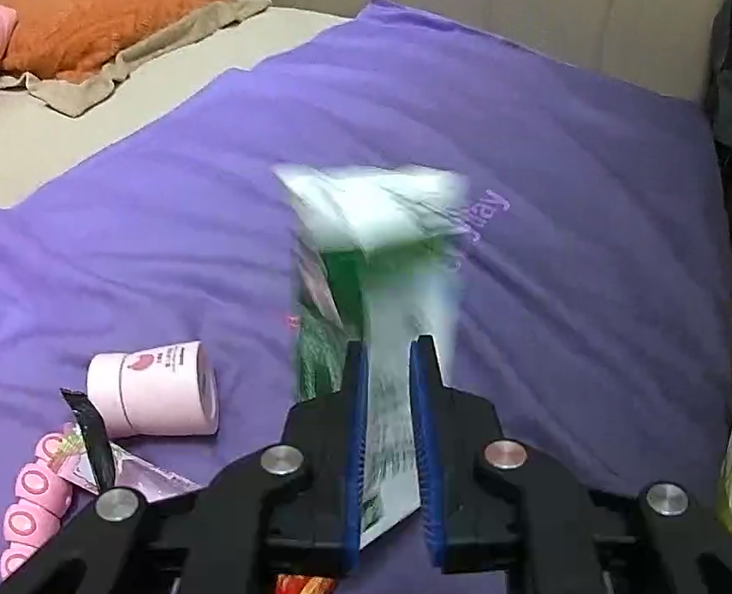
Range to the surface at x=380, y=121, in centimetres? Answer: It's about 52.4 centimetres away.
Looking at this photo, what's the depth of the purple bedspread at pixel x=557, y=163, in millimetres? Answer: I'd say 469 millimetres.
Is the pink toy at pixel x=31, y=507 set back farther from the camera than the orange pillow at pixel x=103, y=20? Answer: No
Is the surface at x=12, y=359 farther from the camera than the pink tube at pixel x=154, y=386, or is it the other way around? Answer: The farther one is the surface at x=12, y=359.
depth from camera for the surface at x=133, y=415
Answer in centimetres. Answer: It's about 25.9 centimetres away.
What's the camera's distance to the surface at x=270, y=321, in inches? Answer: Around 13.3 inches.
